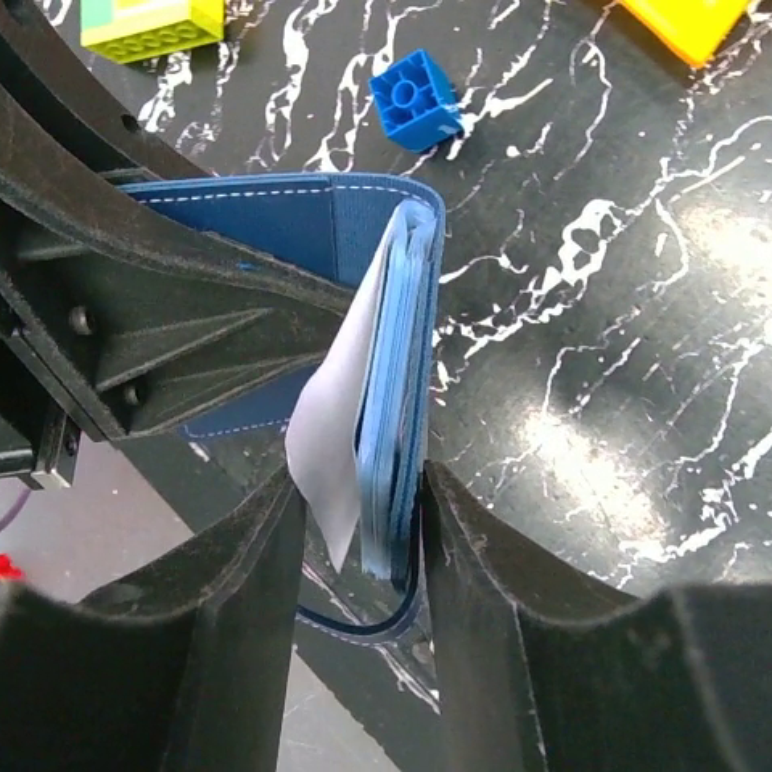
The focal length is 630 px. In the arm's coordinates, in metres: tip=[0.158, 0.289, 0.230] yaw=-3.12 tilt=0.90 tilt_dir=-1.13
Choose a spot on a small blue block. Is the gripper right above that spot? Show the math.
Small blue block: pixel (417, 103)
Spot straight below the gripper: (362, 476)
Gap right in the picture ≈ -0.060 m, after correcting for the viewing angle (in raw pixels, the point is right of the landing spot)
Gap up in the picture ≈ 0.154 m
Picture right, in the arm's axes = (cos(yaw), sin(yaw)) = (cos(-3.12), sin(-3.12)) = (-1.000, -0.022)
Picture up, in the arm's axes = (-sin(yaw), cos(yaw)) = (0.022, -1.000)
Move = gap right × picture right + gap up × picture up = -0.060 × (-1.000, -0.022) + 0.154 × (0.022, -1.000) = (0.063, -0.153) m
Goal = tip + move = (0.158, 0.289) + (0.063, -0.153) = (0.221, 0.136) m
Length of the move = √(0.063² + (-0.153)²) = 0.165 m
Lined up (within 0.02 m)? 0.165 ≥ 0.02, so no
